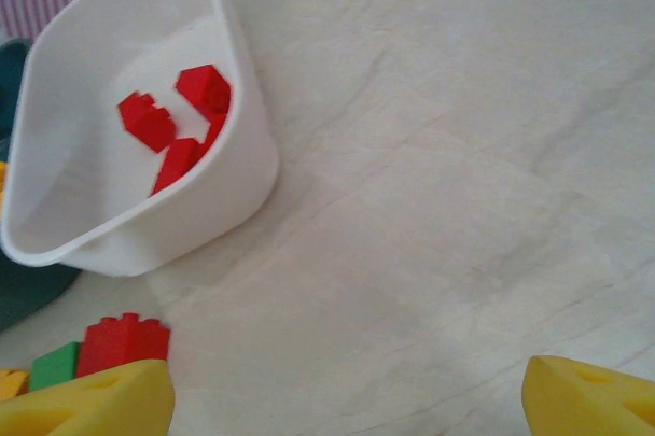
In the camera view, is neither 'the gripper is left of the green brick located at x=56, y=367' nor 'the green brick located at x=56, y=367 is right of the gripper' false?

no

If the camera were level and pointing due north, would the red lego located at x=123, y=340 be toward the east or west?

west

